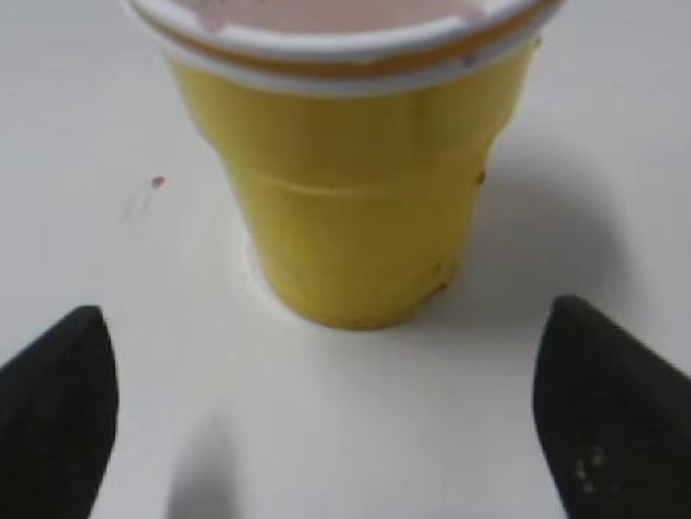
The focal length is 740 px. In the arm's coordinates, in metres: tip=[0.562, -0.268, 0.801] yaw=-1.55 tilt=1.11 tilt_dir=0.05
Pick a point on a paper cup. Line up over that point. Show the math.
Paper cup: at (346, 100)
Going straight down, the gripper lands at: (338, 442)
Offset right in the image ~ 0.005 m
Offset up in the image ~ 0.017 m
Image right, in the arm's axes = (cos(yaw), sin(yaw)) = (cos(-1.55), sin(-1.55)) = (0.021, -1.000)
Image up, in the arm's axes = (-sin(yaw), cos(yaw)) = (1.000, 0.021)
Move = offset right * image right + offset up * image up = 0.005 * (0.021, -1.000) + 0.017 * (1.000, 0.021) = (0.017, -0.005) m
New position = tip + move = (0.562, -0.268) + (0.017, -0.005) = (0.579, -0.273) m
Length of the move = sqrt(0.017**2 + (-0.005)**2) = 0.018 m
Lined up before moving (within 0.02 m)? 0.018 < 0.02, so yes
